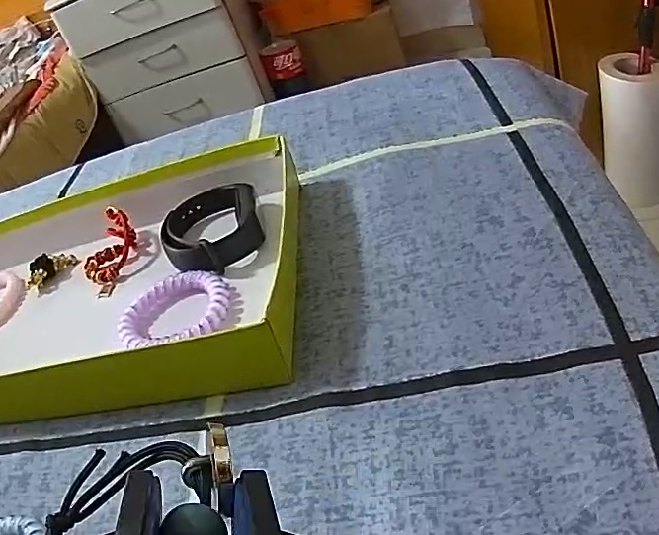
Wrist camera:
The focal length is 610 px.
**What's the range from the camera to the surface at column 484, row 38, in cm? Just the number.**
171.9

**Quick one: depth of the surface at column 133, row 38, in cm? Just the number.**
131.5

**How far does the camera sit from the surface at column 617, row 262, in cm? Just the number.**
23.2

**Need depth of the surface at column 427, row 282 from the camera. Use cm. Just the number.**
25.3

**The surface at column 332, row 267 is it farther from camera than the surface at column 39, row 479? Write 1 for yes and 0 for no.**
1

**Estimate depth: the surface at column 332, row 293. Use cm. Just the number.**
26.3

